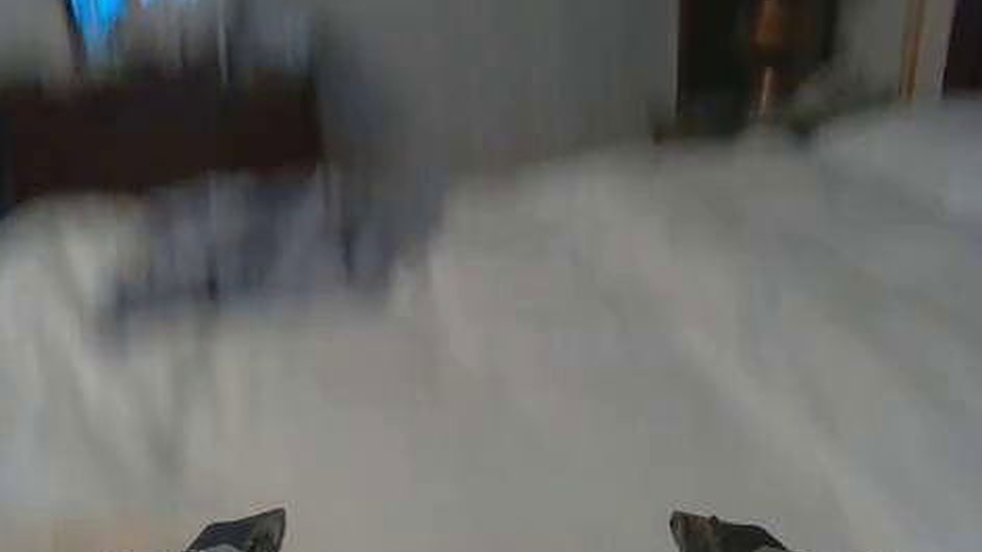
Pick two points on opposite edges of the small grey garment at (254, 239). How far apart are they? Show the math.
Actual span ≈ 37.8 cm
Edge pixels: (143, 252), (383, 226)
Span in pixels = sqrt((383 - 143)^2 + (252 - 226)^2) = 241 px
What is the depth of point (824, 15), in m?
2.354
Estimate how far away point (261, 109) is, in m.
2.949
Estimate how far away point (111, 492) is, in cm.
71.2
